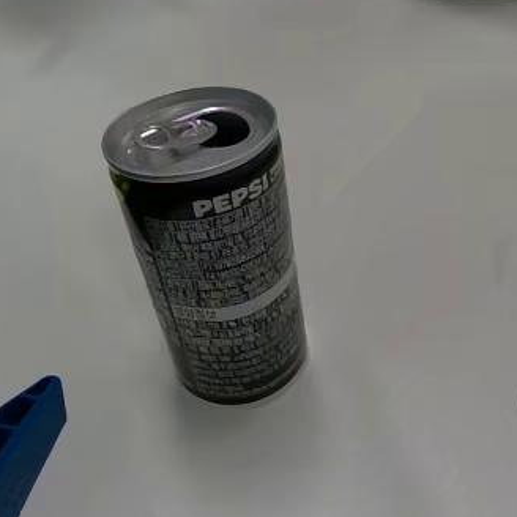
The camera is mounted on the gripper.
Query: The length of the can at [204, 199] is what, in metres?
Result: approx. 0.109 meters
Query: Check whether the width of the can at [204, 199] is under 0.02 meters. True or false?
Result: false
Query: What's the range from the camera to the can at [204, 199], in metres?
Result: approx. 0.167 meters
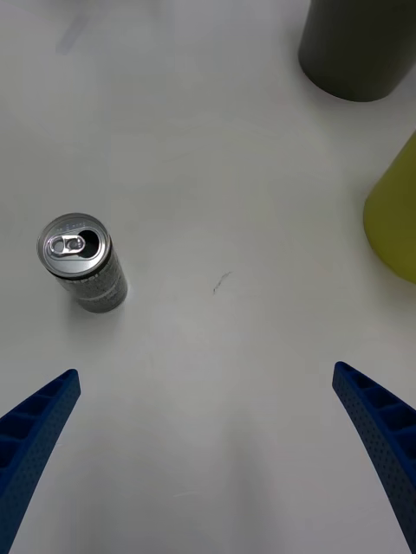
Query: What's the range from the camera to the can at [81, 254], in metres?
Result: approx. 0.247 meters
